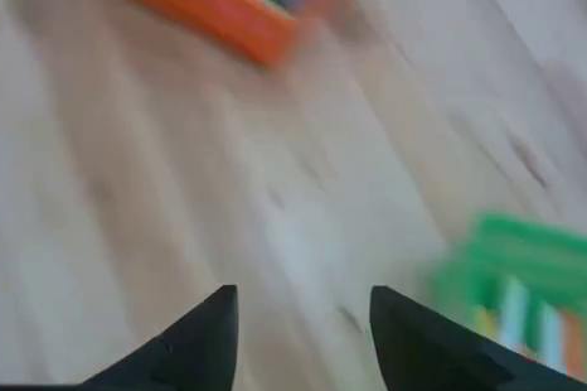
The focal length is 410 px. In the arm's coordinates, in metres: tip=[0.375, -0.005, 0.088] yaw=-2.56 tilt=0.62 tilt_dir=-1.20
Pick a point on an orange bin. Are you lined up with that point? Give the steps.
Orange bin: pixel (255, 25)
Where the gripper would land if lowered vertically: (257, 314)
Gap right in the picture ≈ -0.007 m
Gap up in the picture ≈ 0.142 m
Picture right, in the arm's axes = (cos(yaw), sin(yaw)) = (cos(-2.56), sin(-2.56)) = (-0.836, -0.549)
Picture up, in the arm's axes = (-sin(yaw), cos(yaw)) = (0.549, -0.836)
Move = gap right × picture right + gap up × picture up = -0.007 × (-0.836, -0.549) + 0.142 × (0.549, -0.836) = (0.084, -0.115) m
Target = tip + move = (0.375, -0.005) + (0.084, -0.115) = (0.459, -0.120) m
Distance to move = √(0.084² + (-0.115)²) = 0.142 m
Lined up (within 0.02 m)? 0.142 ≥ 0.02, so no
